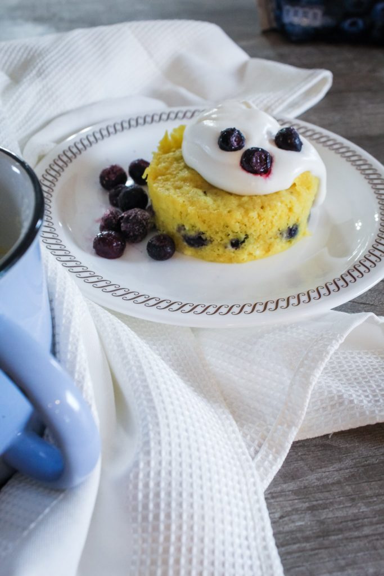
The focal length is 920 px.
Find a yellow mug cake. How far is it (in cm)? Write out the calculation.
Position in the image: (234, 185)
Edge pixels: (149, 192), (325, 176)
Size in pixels = sqrt((325 - 149)^2 + (192 - 176)^2) = 177 px
Actual size ≈ 8.2 cm
Distance from the camera = focal length * actual size / size in pixels = 920 * 8.2 / 177 = 42.6 cm
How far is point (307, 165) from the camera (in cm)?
42.9
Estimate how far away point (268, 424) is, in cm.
33.2
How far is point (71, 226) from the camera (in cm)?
44.5
